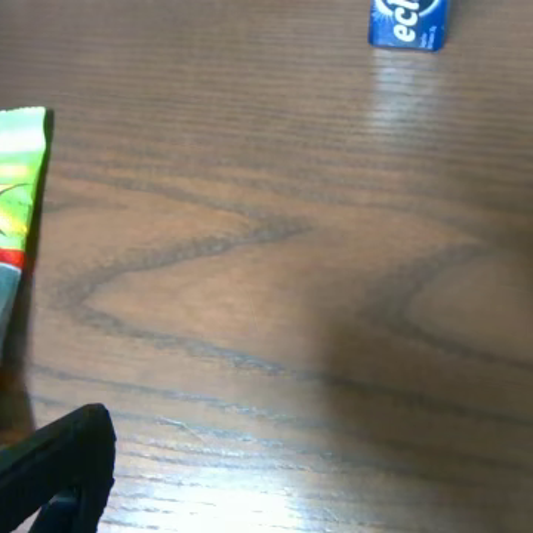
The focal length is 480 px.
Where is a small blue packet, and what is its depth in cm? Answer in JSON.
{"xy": [410, 34], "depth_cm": 23.7}
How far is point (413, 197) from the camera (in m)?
0.218
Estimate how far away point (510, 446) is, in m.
0.180
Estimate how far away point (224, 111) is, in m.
0.239
